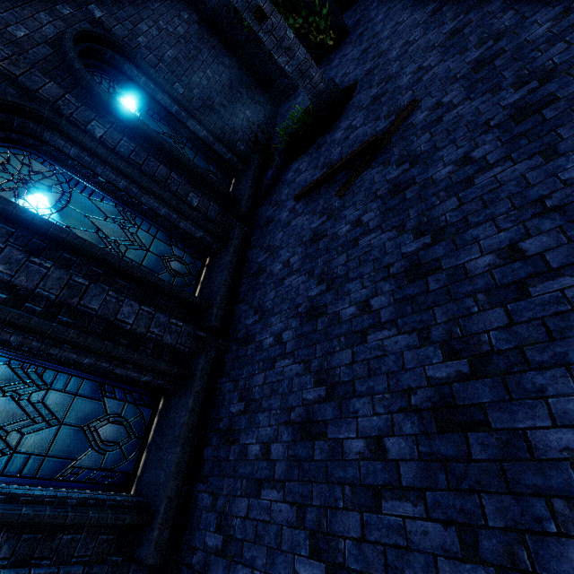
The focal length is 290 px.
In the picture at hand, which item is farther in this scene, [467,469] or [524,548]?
[467,469]

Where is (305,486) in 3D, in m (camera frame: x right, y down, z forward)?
(0.19, 2.02, 2.91)

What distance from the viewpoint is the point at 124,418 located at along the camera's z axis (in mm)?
4148

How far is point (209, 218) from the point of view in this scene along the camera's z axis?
249 inches

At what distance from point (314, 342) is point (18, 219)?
411 centimetres

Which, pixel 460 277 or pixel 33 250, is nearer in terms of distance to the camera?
pixel 460 277

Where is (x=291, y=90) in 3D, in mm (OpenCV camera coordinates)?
(185, -7374, 10750)

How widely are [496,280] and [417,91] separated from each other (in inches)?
160

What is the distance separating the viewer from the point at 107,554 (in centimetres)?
322

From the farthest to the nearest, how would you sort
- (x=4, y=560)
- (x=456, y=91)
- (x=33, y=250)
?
(x=456, y=91), (x=33, y=250), (x=4, y=560)

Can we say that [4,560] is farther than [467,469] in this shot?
Yes

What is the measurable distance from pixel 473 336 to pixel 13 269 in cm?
508

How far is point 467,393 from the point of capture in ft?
7.55

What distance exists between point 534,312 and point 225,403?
406 cm

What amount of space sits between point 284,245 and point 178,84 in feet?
17.1

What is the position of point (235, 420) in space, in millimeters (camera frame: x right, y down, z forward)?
(-751, 1940, 4180)

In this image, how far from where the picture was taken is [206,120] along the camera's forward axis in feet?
23.4

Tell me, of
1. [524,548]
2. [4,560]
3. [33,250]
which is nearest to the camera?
[524,548]

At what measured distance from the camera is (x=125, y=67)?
6.23 m

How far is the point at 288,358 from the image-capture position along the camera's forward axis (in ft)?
13.1

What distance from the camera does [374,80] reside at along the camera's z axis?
6312 millimetres

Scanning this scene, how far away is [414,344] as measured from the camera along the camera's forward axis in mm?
2805

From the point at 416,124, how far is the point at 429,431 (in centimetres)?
437
